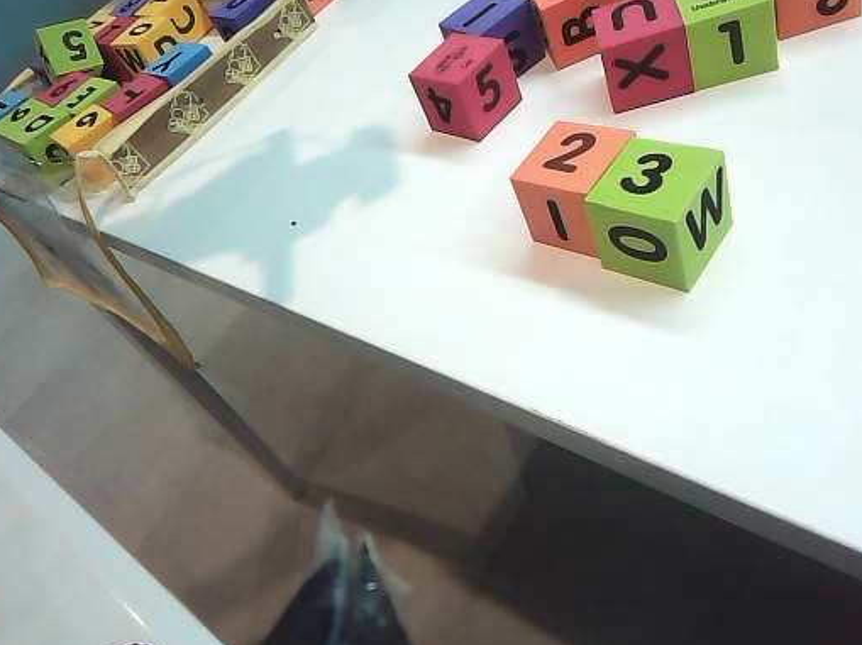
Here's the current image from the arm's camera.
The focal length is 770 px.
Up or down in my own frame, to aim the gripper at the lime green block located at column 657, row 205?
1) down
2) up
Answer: 1) down
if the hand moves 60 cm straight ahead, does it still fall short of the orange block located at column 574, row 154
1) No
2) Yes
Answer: 1) No
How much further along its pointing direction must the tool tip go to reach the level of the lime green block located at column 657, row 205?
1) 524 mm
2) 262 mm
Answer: 2) 262 mm
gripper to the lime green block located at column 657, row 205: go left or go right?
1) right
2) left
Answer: 1) right
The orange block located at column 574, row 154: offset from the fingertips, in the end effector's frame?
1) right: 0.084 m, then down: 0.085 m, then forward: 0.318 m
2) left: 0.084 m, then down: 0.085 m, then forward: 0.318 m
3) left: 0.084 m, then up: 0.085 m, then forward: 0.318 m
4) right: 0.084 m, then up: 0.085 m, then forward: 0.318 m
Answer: 1) right: 0.084 m, then down: 0.085 m, then forward: 0.318 m
